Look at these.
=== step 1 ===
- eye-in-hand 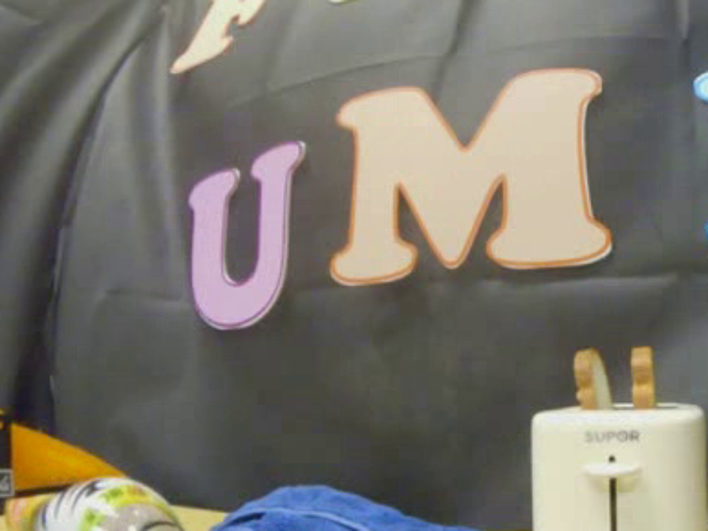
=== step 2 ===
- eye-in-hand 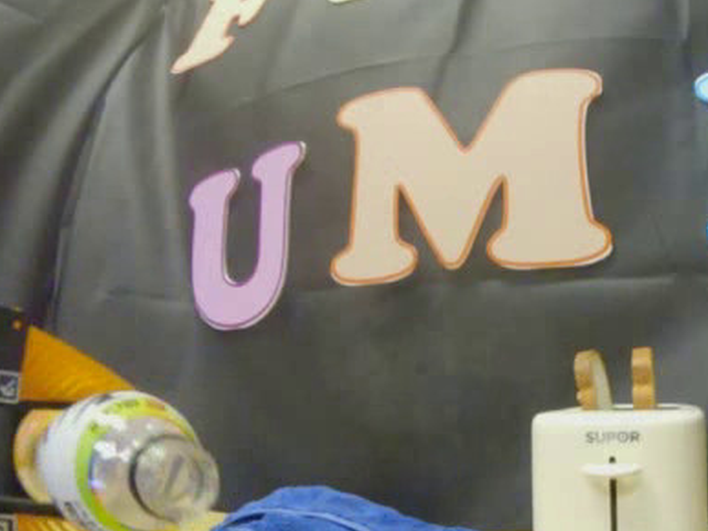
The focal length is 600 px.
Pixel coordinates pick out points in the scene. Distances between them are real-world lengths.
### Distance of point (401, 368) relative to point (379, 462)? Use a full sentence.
Taking depth into account, point (379, 462) and point (401, 368) are 0.16 m apart.

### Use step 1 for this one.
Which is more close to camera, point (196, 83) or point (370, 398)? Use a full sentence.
Out of point (196, 83) and point (370, 398), closest to the camera is point (370, 398).

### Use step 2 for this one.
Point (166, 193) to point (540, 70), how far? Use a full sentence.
Going straight from point (166, 193) to point (540, 70) covers 0.75 m.

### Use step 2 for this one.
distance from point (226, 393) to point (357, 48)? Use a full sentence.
Point (357, 48) lies at a distance from point (226, 393) of about 0.67 m.

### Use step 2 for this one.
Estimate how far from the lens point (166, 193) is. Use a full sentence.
The estimated depth of point (166, 193) from the camera is 1.16 m.

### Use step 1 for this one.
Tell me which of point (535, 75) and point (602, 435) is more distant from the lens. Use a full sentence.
Of point (535, 75) and point (602, 435), the one sitting further away is point (535, 75).

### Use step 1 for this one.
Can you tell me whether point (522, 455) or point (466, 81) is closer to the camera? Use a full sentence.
Depth-wise, of point (522, 455) and point (466, 81), the nearer is point (522, 455).

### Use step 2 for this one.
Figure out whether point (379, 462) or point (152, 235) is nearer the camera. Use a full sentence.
Of point (152, 235) and point (379, 462), the camera is closer to point (379, 462).

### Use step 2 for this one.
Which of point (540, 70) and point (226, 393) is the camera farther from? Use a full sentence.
Out of point (540, 70) and point (226, 393), the one further from the camera is point (226, 393).

